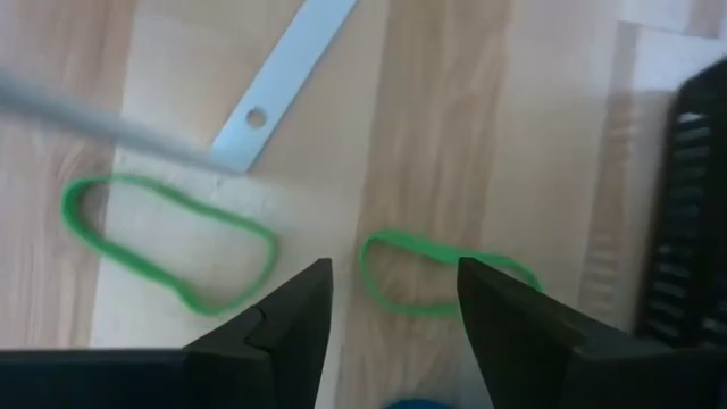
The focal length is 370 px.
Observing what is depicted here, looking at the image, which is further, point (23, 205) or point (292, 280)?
point (23, 205)

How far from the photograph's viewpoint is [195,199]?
13.0cm

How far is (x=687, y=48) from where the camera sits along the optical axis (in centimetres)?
14.6

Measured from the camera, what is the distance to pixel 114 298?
128 millimetres

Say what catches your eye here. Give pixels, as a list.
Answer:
- black mesh basket [687,216]

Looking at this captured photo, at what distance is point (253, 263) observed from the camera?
13.2cm

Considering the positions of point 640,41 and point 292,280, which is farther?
point 640,41

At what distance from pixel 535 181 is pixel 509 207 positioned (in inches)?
0.57

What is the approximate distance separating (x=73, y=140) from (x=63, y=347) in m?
0.072

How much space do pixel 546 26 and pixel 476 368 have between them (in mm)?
134

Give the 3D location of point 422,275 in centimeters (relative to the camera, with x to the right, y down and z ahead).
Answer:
(2.1, 2.5, 13.8)

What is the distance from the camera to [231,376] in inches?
1.64

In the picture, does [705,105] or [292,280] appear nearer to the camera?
[292,280]

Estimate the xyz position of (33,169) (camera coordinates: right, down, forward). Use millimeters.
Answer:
(-114, -13, 125)

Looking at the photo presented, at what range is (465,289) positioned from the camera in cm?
9.9

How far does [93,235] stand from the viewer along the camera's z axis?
127 millimetres

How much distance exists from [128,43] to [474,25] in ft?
0.408

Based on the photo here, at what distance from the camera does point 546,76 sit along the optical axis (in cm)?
14.1
